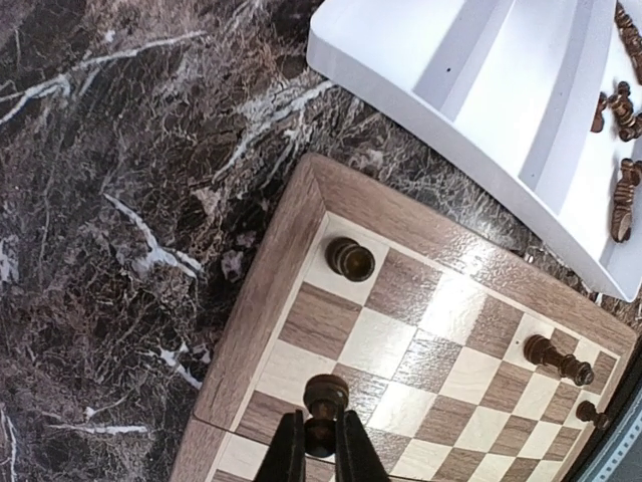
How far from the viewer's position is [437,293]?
0.160 m

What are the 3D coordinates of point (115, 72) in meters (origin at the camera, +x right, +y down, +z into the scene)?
(-0.115, -0.099, 0.162)

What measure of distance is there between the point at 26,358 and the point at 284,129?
22.6 centimetres

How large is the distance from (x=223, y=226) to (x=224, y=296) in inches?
1.45

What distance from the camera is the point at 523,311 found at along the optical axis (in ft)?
0.544

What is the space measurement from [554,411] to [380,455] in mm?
127

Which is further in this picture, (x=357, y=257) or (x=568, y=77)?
(x=568, y=77)

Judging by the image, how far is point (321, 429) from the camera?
8.0 cm

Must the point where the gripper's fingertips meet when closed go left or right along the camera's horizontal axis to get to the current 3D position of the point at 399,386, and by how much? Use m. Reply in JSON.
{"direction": "right", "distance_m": 0.042}

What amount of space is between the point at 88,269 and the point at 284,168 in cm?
12.6

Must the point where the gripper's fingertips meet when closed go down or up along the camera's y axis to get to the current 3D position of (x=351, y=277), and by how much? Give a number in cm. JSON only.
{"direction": "up", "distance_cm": 4.1}

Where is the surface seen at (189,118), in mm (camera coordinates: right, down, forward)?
(-66, -66, 168)

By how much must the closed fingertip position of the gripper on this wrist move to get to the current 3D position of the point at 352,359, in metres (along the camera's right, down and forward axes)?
(0.017, 0.002, 0.066)

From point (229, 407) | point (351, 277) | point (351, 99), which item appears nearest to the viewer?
point (351, 277)

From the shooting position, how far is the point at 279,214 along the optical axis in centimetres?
15.1

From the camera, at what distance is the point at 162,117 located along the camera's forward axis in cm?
16.7

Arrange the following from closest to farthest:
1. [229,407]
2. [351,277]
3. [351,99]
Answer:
[351,277] < [229,407] < [351,99]

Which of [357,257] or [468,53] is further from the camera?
[468,53]

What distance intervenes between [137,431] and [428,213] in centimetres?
21.5

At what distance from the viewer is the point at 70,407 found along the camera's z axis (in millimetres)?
173

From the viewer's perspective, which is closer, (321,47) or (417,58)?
(321,47)

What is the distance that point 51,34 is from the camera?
15.4 centimetres

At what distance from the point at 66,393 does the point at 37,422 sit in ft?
0.164

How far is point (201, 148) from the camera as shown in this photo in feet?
0.558

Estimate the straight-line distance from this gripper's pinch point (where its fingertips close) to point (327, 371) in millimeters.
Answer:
66

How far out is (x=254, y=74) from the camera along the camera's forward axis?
0.169 meters

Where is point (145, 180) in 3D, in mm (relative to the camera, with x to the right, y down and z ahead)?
(-90, -33, 169)
